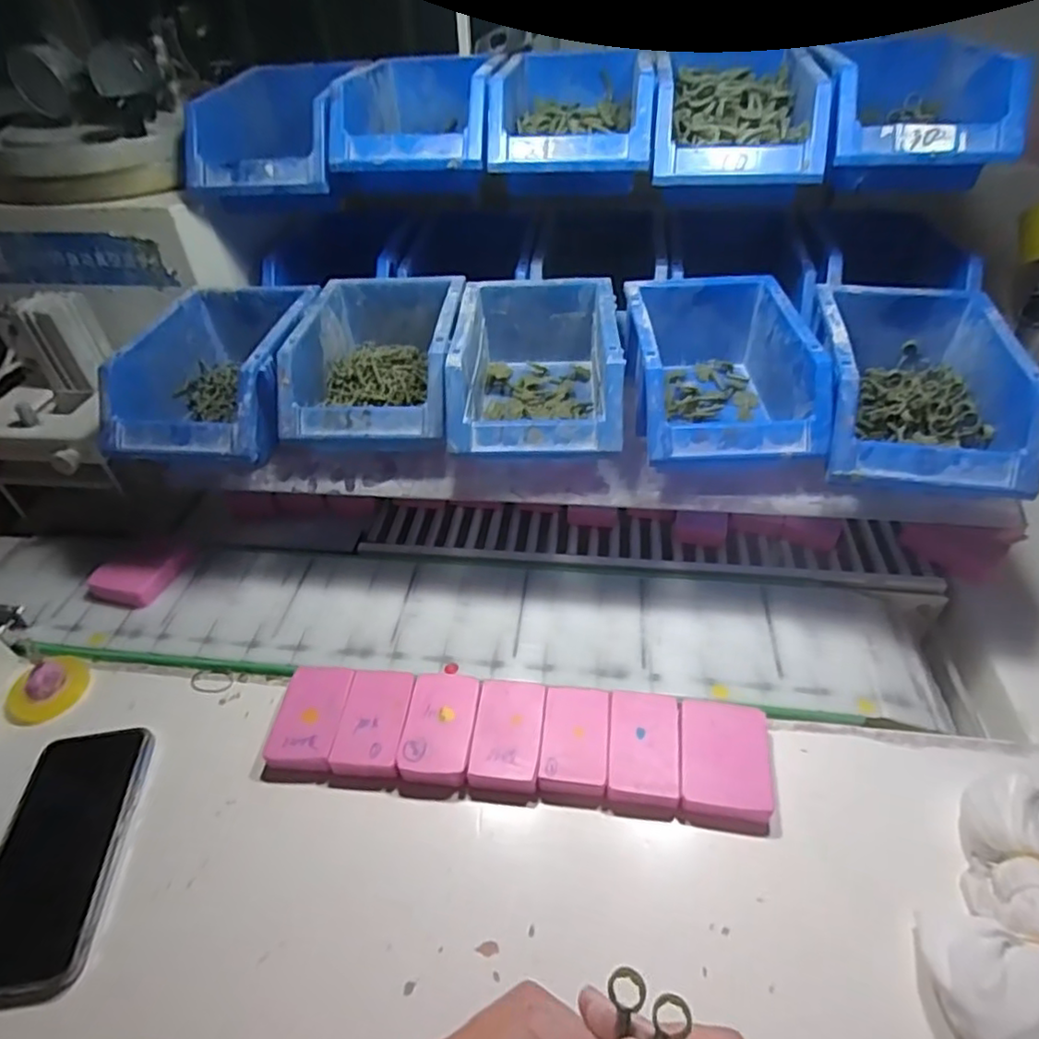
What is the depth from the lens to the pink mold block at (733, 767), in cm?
40.0
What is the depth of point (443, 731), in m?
0.414
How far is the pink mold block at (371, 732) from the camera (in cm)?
42.8
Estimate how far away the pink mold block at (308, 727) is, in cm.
43.2
